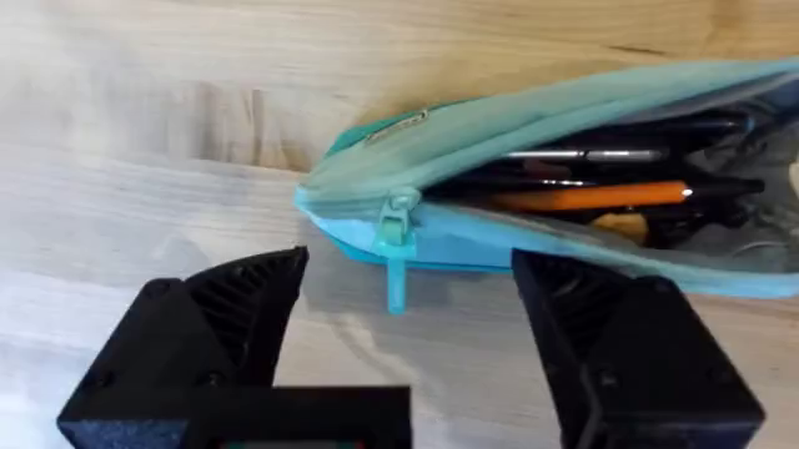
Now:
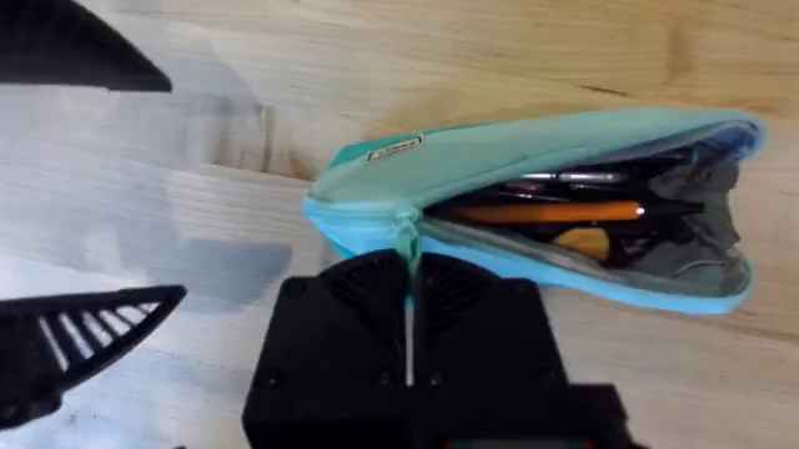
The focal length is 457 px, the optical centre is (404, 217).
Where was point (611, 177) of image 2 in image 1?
[649, 154]
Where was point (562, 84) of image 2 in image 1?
[588, 45]
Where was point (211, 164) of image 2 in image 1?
[198, 158]
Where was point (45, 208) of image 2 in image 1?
[26, 215]
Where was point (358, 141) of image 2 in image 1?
[359, 125]
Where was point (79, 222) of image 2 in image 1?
[62, 229]
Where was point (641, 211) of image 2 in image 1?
[687, 193]
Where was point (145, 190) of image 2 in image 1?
[129, 190]
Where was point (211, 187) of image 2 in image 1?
[199, 184]
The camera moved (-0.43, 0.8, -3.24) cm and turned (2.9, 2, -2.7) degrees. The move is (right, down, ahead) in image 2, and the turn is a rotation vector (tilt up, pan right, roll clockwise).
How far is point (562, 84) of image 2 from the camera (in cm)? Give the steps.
Match in image 1: (588, 45)
Lens distortion: small
Corrected for the turn = (588, 45) rotated by (-2.9, -2, 2.7) degrees = (574, 81)
Parallax in x = 574 − 562 = 12 px
Pixels from centre = 574 − 404 = 170 px
Depth = (focal length × move right − pixels from centre × move ahead) / parallax = (457 × (-0.43) − 170 × (-3.24)) / 12 = (-196.51 − (-550.8)) / 12 = 354.29 / 12 = 29.5 cm
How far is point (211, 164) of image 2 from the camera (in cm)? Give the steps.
Match in image 1: (198, 158)
Lens distortion: small
Corrected for the turn = (198, 158) rotated by (-2.9, -2, 2.7) degrees = (182, 171)
Parallax in x = 182 − 211 = -29 px
Pixels from centre = 182 − 404 = -222 px
Depth = (focal length × move right − pixels from centre × move ahead) / parallax = (457 × (-0.43) − (-222) × (-3.24)) / (-29) = (-196.51 − 719.28) / (-29) = -915.79 / (-29) = 31.6 cm
